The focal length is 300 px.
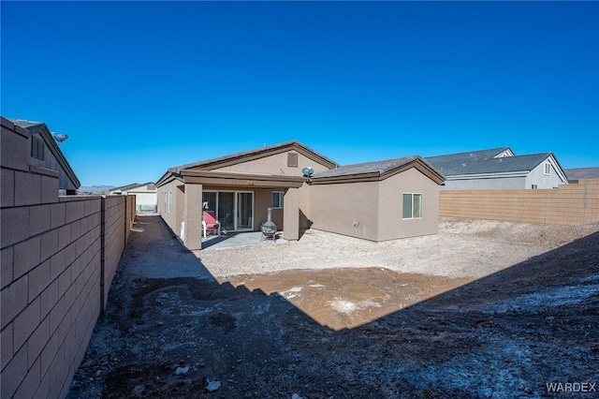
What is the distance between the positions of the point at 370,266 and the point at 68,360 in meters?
7.86

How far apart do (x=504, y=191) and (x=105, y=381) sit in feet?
65.2

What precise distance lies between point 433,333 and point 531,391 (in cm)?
166

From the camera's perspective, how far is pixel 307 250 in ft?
38.6

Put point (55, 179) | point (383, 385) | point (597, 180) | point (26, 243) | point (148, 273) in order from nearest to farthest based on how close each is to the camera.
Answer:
point (26, 243), point (55, 179), point (383, 385), point (148, 273), point (597, 180)

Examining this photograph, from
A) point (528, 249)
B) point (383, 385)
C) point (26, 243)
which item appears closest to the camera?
point (26, 243)

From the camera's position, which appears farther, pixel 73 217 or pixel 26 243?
pixel 73 217

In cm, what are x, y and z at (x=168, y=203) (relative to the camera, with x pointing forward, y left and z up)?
(1870, 830, -27)

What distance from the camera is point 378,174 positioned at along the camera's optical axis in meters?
12.7

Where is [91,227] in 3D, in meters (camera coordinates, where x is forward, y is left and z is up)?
(4.37, 3.07, -0.41)

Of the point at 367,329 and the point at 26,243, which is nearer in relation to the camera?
the point at 26,243

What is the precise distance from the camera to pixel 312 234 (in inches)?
604

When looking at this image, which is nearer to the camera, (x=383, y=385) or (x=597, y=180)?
(x=383, y=385)

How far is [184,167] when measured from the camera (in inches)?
442

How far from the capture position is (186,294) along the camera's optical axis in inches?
259

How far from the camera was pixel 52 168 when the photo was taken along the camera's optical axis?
33.0 feet

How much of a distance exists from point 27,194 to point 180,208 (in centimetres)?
1291

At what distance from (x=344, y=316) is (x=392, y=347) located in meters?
1.39

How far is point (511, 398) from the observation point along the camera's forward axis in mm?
2670

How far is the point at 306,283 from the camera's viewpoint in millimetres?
7367

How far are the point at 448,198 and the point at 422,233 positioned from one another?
7092 millimetres

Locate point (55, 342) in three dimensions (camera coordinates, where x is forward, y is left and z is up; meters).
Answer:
(2.68, 2.20, -1.29)

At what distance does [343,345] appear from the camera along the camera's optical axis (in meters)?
4.23
